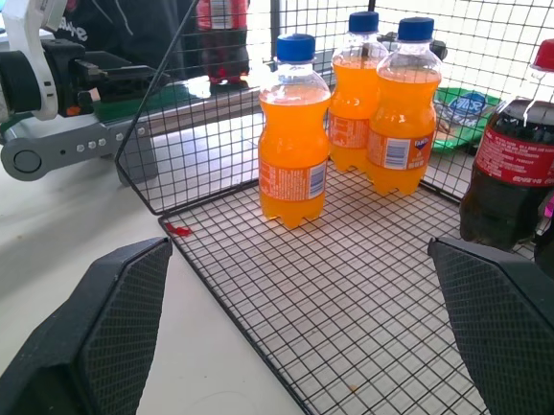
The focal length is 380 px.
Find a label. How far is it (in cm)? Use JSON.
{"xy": [511, 160], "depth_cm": 26.9}
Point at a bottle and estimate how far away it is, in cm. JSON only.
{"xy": [293, 143], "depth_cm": 30.5}
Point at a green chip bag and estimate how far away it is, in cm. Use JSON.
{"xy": [464, 110], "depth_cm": 54.2}
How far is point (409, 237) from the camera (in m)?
0.341
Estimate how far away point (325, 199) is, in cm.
39.8
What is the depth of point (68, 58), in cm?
34.1
